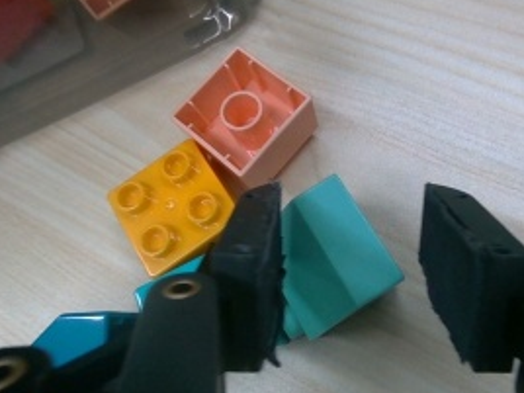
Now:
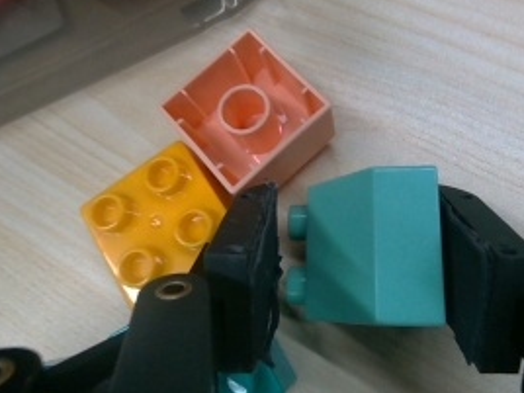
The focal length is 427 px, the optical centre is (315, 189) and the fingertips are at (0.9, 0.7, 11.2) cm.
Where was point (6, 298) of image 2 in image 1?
[36, 277]
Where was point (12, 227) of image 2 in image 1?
[40, 218]
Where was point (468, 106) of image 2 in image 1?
[424, 106]
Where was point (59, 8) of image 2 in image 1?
[81, 34]
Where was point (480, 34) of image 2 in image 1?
[434, 48]
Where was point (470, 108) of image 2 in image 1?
[425, 108]
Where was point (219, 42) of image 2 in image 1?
[216, 59]
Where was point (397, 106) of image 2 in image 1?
[366, 108]
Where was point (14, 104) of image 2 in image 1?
[41, 115]
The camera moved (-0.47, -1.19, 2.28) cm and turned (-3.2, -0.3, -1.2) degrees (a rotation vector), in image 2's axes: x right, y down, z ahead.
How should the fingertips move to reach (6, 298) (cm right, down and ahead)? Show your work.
Same point in image 1: (36, 277)
Lens distortion: small
Corrected for the turn = (36, 277) rotated by (3.2, 0.3, 1.2) degrees = (40, 246)
Parallax in y = 246 − 298 = -52 px
Pixels from centre = 246 − 189 = 57 px
Depth = (focal length × move down − pixels from centre × move ahead) / parallax = (427 × (-1.19) − 57 × 2.28) / (-52) = (-508.13 − 129.96) / (-52) = -638.09 / (-52) = 12.3 cm
Right of the camera = (x − centre x) × depth / focal length = (6 − 315) × 12.3 / 427 = -8.9 cm
Down from the camera = (y − centre y) × depth / focal length = (298 − 189) × 12.3 / 427 = 3.1 cm
Offset = (right, down, depth) − fingertips = (-8.9, 3.1, 12.3) − (0.9, 0.7, 11.2) = (-9.8, 2.4, 1.1) cm
Between the fingers? no
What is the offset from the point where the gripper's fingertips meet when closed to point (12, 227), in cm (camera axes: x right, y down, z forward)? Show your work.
Same point in image 1: (40, 218)
Lens distortion: small
Corrected for the turn = (40, 218) rotated by (3.2, 0.3, 1.2) degrees = (43, 188)
Parallax in y = 188 − 227 = -39 px
Pixels from centre = 188 − 189 = -1 px
Depth = (focal length × move down − pixels from centre × move ahead) / parallax = (427 × (-1.19) − (-1) × 2.28) / (-39) = (-508.13 − (-2.28)) / (-39) = -505.85 / (-39) = 13.0 cm
Right of the camera = (x − centre x) × depth / focal length = (12 − 315) × 13.0 / 427 = -9.2 cm
Down from the camera = (y − centre y) × depth / focal length = (227 − 189) × 13.0 / 427 = 1.2 cm
Offset = (right, down, depth) − fingertips = (-9.2, 1.2, 13.0) − (0.9, 0.7, 11.2) = (-10.1, 0.5, 1.8) cm
Between the fingers? no
